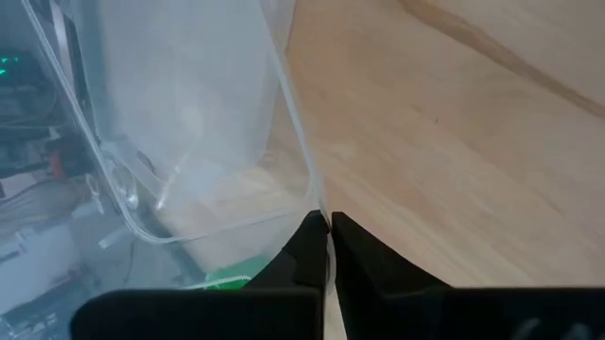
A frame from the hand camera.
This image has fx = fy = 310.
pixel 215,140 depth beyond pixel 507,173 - 15.1 centimetres
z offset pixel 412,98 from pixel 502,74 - 3.6 centimetres
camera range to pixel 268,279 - 6.1 centimetres
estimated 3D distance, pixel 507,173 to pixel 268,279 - 17.8 centimetres
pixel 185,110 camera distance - 33.6 centimetres
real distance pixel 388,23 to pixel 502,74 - 7.5 centimetres
